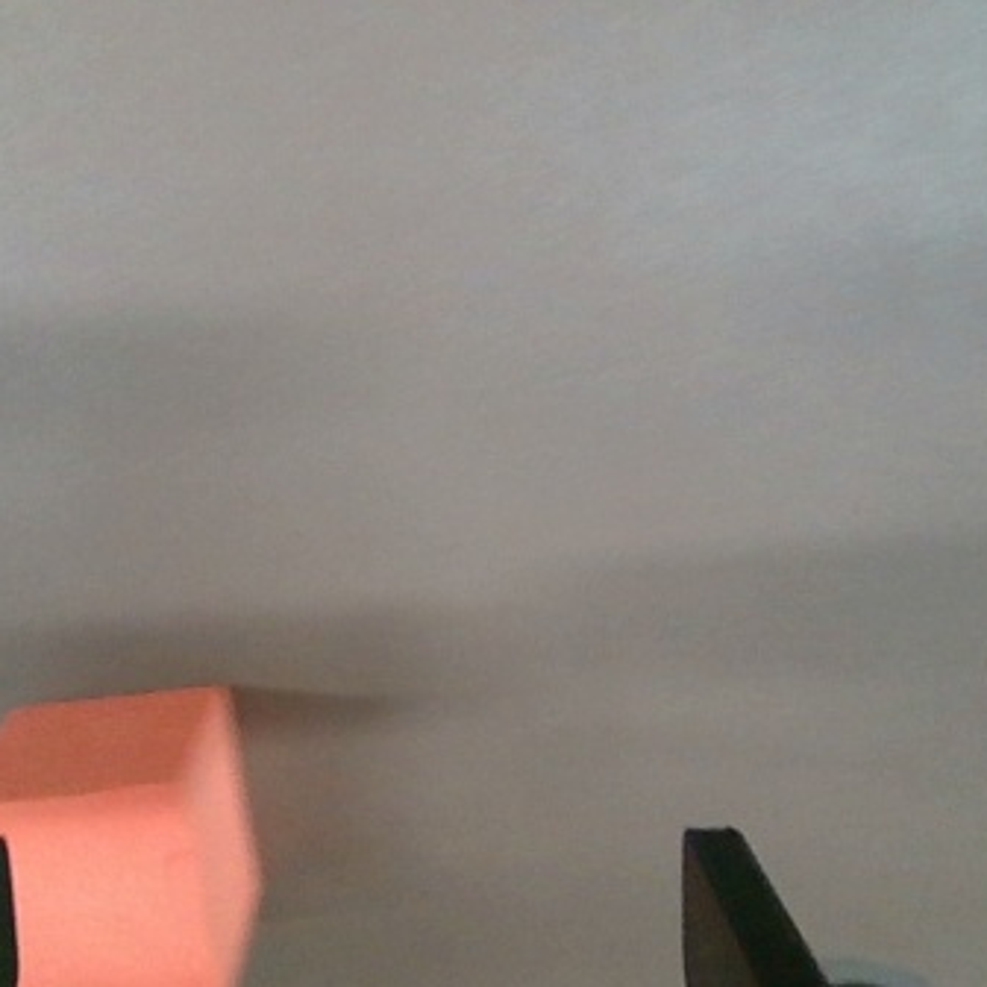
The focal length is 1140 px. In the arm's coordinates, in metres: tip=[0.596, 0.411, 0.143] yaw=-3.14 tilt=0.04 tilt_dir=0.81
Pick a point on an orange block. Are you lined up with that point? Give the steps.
Orange block: pixel (113, 797)
Spot straight below the gripper: (395, 577)
Offset right in the image ≈ -0.059 m
Offset up in the image ≈ -0.032 m
Image right, in the arm's axes = (cos(yaw), sin(yaw)) = (cos(-3.14), sin(-3.14)) = (-1.000, -0.002)
Image up, in the arm's axes = (-sin(yaw), cos(yaw)) = (0.002, -1.000)
Move = offset right × image right + offset up × image up = -0.059 × (-1.000, -0.002) + (-0.032) × (0.002, -1.000) = (0.059, 0.032) m
Target = tip + move = (0.596, 0.411) + (0.059, 0.032) = (0.655, 0.443) m
Length of the move = √(0.059² + 0.032²) = 0.067 m
Lined up (within 0.02 m)? 0.067 ≥ 0.02, so no
